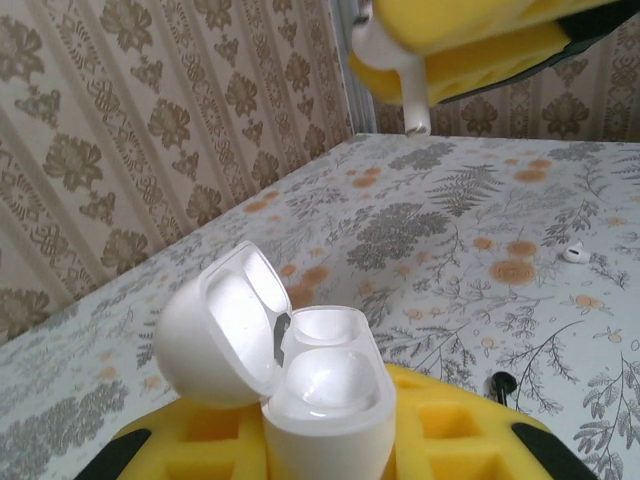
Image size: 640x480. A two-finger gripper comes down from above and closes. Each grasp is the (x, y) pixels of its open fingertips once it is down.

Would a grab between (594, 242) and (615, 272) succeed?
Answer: No

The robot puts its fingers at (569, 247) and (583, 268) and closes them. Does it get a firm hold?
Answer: Yes

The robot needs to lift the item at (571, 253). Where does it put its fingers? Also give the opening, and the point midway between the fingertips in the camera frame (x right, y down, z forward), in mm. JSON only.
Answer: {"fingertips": [[566, 244], [587, 273]], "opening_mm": 48, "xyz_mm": [240, 16, 366]}

